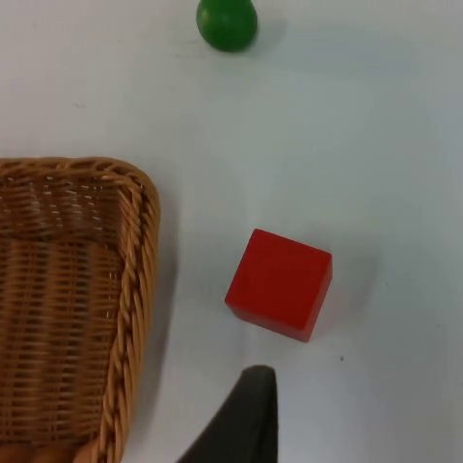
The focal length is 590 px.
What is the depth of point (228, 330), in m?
0.38
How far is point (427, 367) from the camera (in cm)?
36.5
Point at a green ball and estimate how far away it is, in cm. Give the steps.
Location: (227, 21)
Endpoints: (198, 26), (257, 26)
Span in pixels = 257 − 198 = 59 px
Physical span ≈ 4.2 cm
Distance from the camera = focal length × physical span ÷ span in pixels = 590 × 4.2 ÷ 59 = 42.0 cm
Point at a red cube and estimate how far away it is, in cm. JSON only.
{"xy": [282, 279], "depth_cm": 33.7}
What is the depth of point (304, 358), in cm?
37.0
